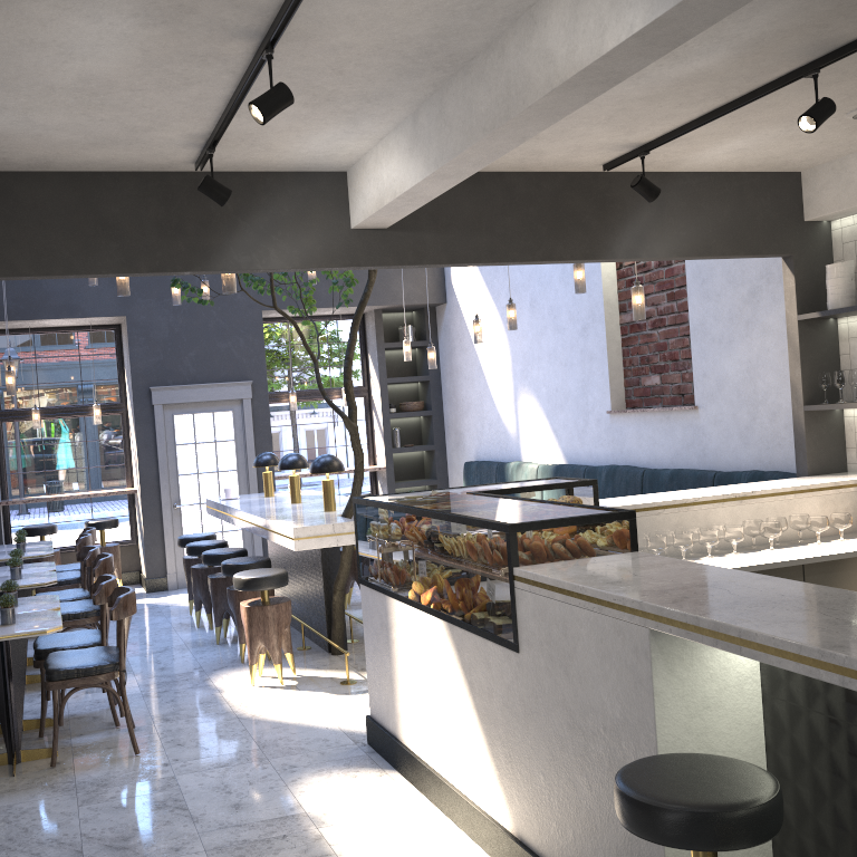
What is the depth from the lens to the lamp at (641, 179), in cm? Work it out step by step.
Opposite edges: (640, 155), (659, 196)
Real size parallel to the image plane: about 23.3 cm
Size in the image = sqrt((659 - 640)^2 + (196 - 155)^2) = 45 px
Focal length: about 990 px
Distance from the camera = focal length * real size / size in the image = 990 * 23.3 / 45 = 512.6 cm
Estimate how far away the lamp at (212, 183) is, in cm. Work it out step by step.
Opposite edges: (209, 155), (230, 196)
Real size parallel to the image plane: about 21.0 cm
Size in the image = sqrt((230 - 209)^2 + (196 - 155)^2) = 46 px
Distance from the camera = focal length * real size / size in the image = 990 * 21.0 / 46 = 452.0 cm
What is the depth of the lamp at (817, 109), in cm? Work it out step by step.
Opposite edges: (819, 73), (800, 129)
Real size parallel to the image plane: about 23.6 cm
Size in the image = sqrt((819 - 800)^2 + (129 - 73)^2) = 59 px
Distance from the camera = focal length * real size / size in the image = 990 * 23.6 / 59 = 396.0 cm
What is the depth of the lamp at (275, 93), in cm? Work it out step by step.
Opposite edges: (267, 53), (292, 104)
Real size parallel to the image plane: about 19.0 cm
Size in the image = sqrt((292 - 267)^2 + (104 - 53)^2) = 57 px
Distance from the camera = focal length * real size / size in the image = 990 * 19.0 / 57 = 330.0 cm
